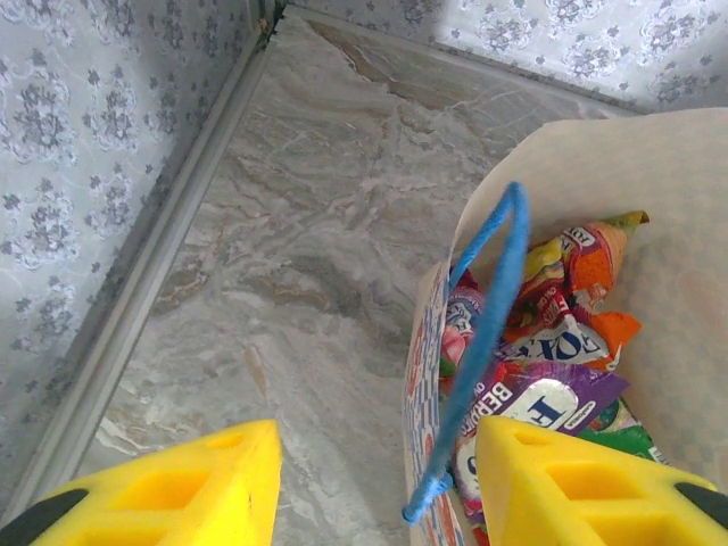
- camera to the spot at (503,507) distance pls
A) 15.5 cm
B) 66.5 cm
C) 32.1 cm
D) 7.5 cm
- D
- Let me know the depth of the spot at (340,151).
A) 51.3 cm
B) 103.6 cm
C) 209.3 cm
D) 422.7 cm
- A
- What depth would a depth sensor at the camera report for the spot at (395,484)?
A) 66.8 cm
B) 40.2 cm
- B
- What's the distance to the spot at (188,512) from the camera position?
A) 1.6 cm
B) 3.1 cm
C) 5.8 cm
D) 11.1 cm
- C
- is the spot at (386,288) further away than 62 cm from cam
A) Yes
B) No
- B
